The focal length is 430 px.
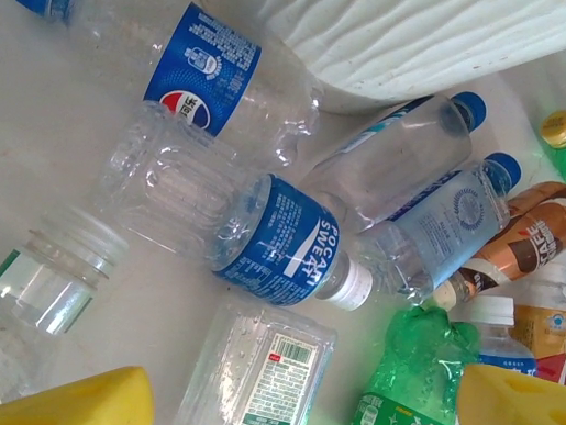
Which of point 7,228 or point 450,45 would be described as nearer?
point 450,45

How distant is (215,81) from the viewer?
0.696 feet

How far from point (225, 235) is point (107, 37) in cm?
11.0

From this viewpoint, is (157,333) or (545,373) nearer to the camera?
(157,333)

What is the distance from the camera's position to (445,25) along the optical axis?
0.179 m

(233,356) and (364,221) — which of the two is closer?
(233,356)

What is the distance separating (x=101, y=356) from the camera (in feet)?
0.751

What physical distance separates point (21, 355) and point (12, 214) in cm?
7.0

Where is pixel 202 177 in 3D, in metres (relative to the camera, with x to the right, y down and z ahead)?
(-0.037, -0.016, 0.200)

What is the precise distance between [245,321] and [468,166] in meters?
0.196

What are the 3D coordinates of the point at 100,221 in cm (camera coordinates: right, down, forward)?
(-8.1, 0.4, 19.4)

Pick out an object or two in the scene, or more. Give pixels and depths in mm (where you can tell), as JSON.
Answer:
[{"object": "flat clear bottle", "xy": [258, 405]}, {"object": "crushed green bottle", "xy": [412, 405], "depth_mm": 258}]

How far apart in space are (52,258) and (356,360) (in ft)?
0.684

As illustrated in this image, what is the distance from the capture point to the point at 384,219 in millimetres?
261

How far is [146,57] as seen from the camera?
0.208 meters

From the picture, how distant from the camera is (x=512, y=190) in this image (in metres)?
0.394

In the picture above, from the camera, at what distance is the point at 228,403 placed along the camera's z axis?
0.198 metres

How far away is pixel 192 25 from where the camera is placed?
208 millimetres
